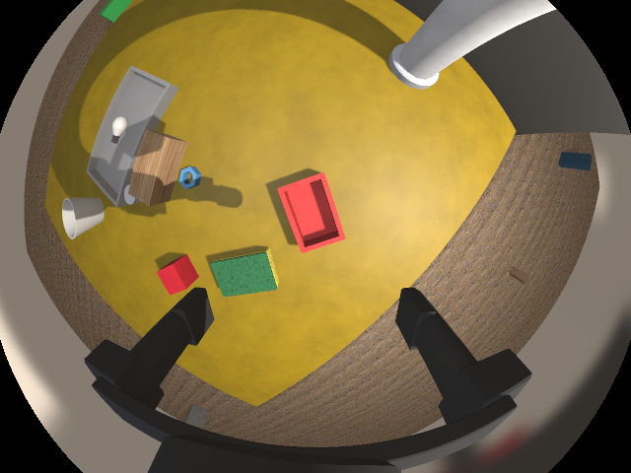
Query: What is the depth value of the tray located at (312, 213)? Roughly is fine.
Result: approximately 31 cm
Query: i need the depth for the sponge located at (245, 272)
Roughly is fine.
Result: approximately 31 cm
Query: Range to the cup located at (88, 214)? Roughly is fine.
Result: approximately 24 cm
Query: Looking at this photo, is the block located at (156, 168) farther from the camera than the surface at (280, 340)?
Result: no
